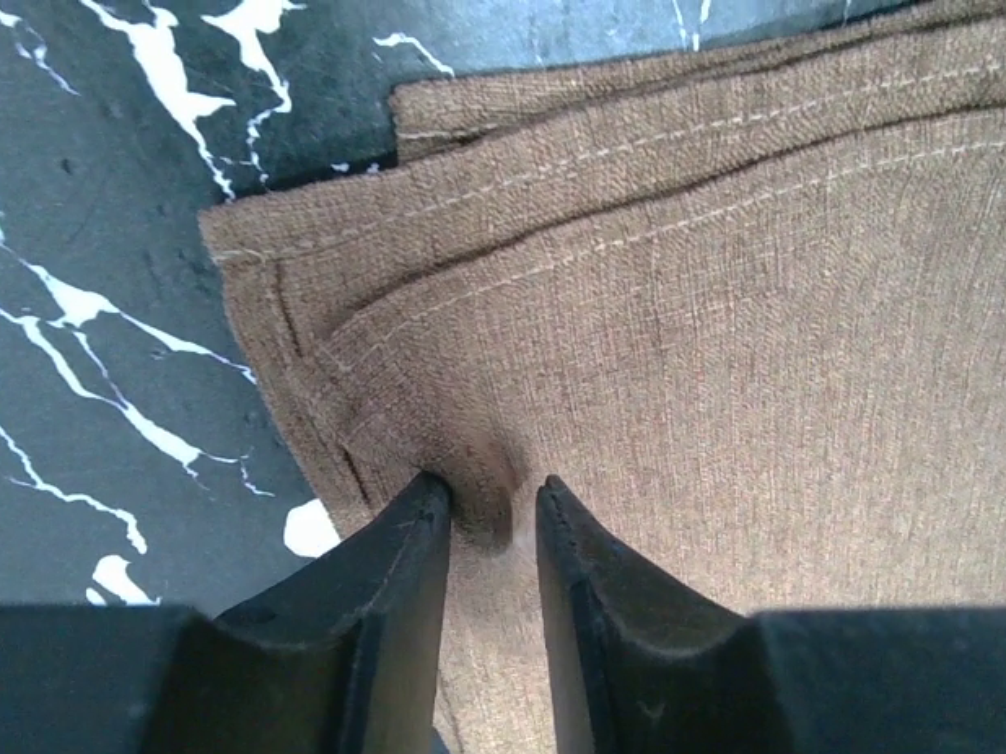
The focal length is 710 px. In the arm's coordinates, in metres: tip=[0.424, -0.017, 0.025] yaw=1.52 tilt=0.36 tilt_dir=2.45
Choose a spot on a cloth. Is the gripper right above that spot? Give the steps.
Cloth: pixel (774, 284)
Where the gripper would land: (481, 460)
Offset right in the picture ≈ 0.061 m
Offset up in the picture ≈ 0.037 m
Picture right, in the arm's axes = (cos(yaw), sin(yaw)) = (cos(1.52), sin(1.52)) = (0.051, 0.999)
Picture up, in the arm's axes = (-sin(yaw), cos(yaw)) = (-0.999, 0.051)
Move = offset right × picture right + offset up × picture up = 0.061 × (0.051, 0.999) + 0.037 × (-0.999, 0.051) = (-0.034, 0.063) m
New position = tip + move = (0.424, -0.017) + (-0.034, 0.063) = (0.390, 0.046) m
Distance to move = √((-0.034)² + 0.063²) = 0.072 m
Lined up (within 0.02 m)? 0.072 ≥ 0.02, so no
